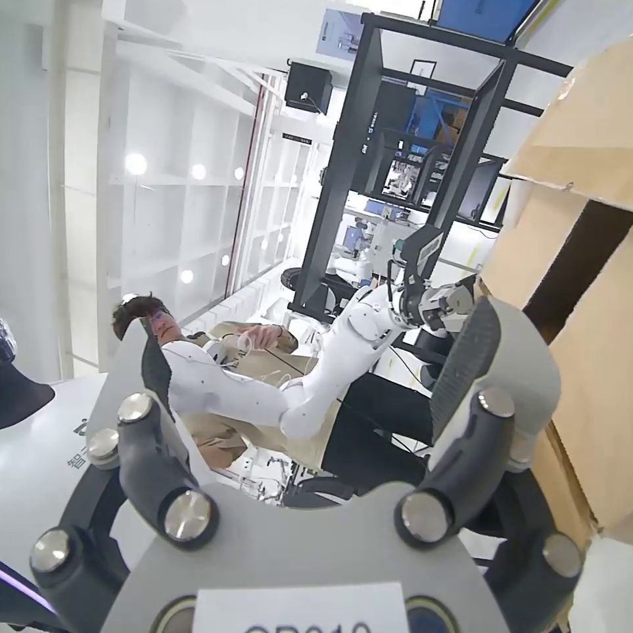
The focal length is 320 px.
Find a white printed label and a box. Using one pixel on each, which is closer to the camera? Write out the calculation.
White printed label: at (347, 607), depth ~ 4.6 cm
Box: at (624, 256), depth ~ 16.2 cm
Compare the depths: 4.6 < 16.2
Closer to the camera: white printed label
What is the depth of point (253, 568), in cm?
5.2
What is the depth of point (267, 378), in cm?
91.5
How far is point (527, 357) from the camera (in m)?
0.076
